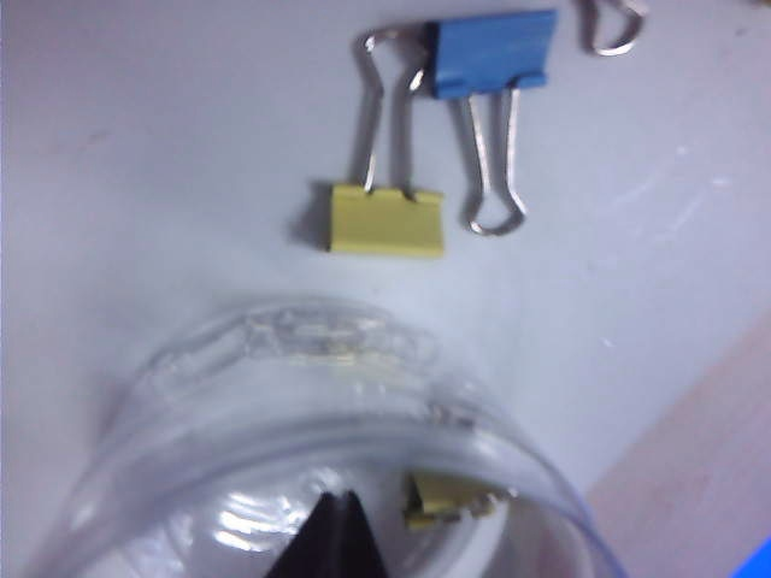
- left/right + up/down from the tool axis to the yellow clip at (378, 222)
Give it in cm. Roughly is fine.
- You'd go 1 cm to the right and 3 cm up.
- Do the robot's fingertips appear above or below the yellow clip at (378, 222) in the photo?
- The robot's fingertips appear below the yellow clip at (378, 222) in the photo.
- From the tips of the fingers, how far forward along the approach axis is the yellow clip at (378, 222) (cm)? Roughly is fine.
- That'd be 5 cm.
